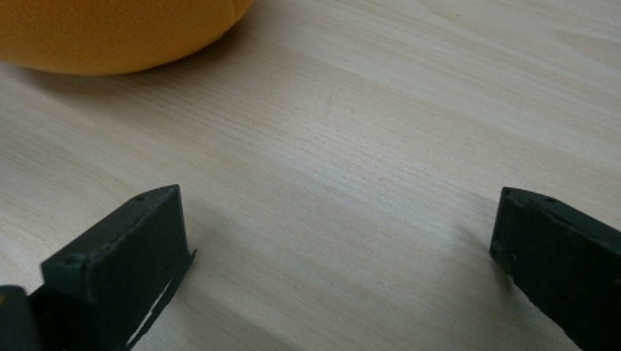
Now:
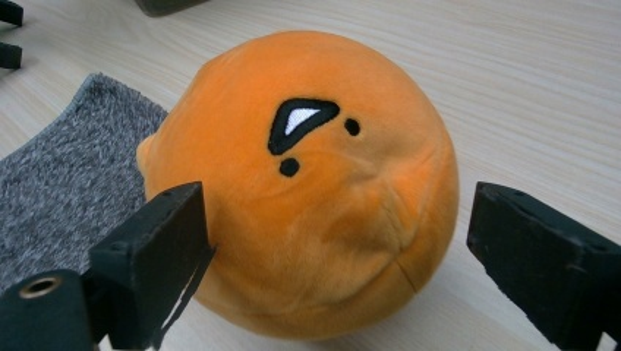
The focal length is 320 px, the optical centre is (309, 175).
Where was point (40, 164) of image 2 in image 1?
out of view
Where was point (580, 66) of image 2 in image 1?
out of view
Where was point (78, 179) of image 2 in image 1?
out of view
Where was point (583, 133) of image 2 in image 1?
out of view
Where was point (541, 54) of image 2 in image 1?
out of view
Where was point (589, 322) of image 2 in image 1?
on the gripper
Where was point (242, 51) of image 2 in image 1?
out of view
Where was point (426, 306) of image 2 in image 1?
[284, 70]
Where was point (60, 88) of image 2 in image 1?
out of view
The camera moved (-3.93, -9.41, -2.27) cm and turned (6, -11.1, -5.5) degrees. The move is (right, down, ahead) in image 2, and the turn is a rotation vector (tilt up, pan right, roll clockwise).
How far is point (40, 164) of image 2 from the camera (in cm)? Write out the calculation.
In image 1: out of view, so can't triangulate
Depth ≈ 22.2 cm
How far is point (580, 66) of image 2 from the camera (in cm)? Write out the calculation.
In image 1: out of view, so can't triangulate
Depth ≈ 23.6 cm
